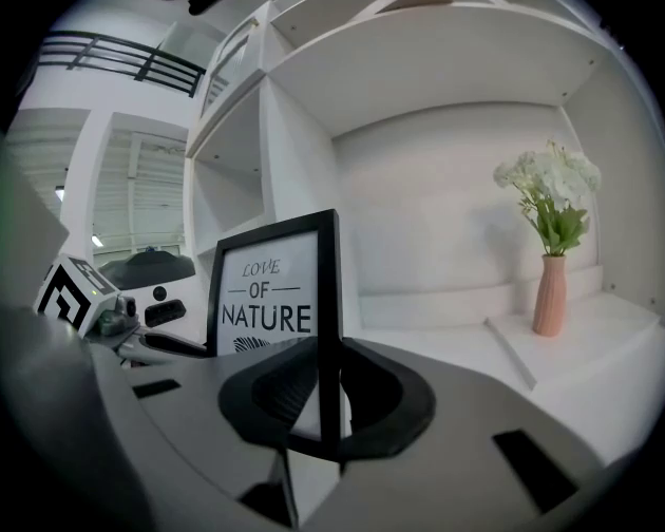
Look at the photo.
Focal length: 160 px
please estimate depth for point 274,236
=> approx. 13.6 cm
Looking at this photo, what's the depth of point 343,182?
=> approx. 37.4 cm
If you stretched a string from point 383,339 straight to point 326,207, how long would it be?
=> approx. 33.3 cm
For this image, determine the depth of point 293,326.
=> approx. 11.9 cm
